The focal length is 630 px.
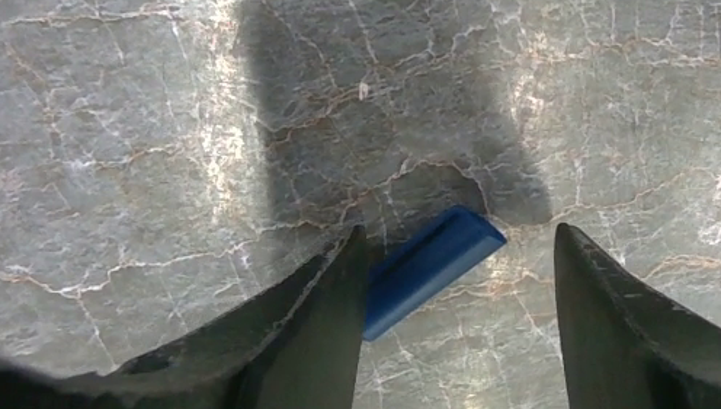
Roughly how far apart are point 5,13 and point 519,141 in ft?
0.356

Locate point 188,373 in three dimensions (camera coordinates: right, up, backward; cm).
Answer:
(-1.9, -1.9, -7.6)

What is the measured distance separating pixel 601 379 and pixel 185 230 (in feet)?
0.328

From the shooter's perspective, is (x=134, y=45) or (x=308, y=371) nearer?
(x=308, y=371)

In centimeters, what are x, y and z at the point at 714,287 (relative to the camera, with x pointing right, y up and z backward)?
(9.8, -2.4, -16.3)

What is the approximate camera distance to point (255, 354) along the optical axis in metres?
0.083

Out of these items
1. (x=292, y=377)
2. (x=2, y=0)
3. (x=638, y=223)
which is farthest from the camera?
(x=638, y=223)

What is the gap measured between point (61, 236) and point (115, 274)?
0.046ft

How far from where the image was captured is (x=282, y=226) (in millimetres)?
153

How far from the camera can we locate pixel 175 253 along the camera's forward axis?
0.155 meters

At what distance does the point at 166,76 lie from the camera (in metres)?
0.138

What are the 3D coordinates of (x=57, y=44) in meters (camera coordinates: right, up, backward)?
(-0.059, 0.032, -0.135)

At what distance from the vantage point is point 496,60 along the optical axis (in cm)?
13.6

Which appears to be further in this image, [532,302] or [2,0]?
[532,302]

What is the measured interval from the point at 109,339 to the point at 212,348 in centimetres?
8.9

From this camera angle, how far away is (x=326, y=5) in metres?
0.132

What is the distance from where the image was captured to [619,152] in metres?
0.146

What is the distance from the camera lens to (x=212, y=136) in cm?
14.4

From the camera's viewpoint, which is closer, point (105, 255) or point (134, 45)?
point (134, 45)

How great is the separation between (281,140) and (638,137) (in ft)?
0.278

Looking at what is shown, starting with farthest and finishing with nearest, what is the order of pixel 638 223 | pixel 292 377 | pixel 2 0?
pixel 638 223
pixel 2 0
pixel 292 377

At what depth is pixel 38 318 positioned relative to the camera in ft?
0.531

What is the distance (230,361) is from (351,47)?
77 millimetres
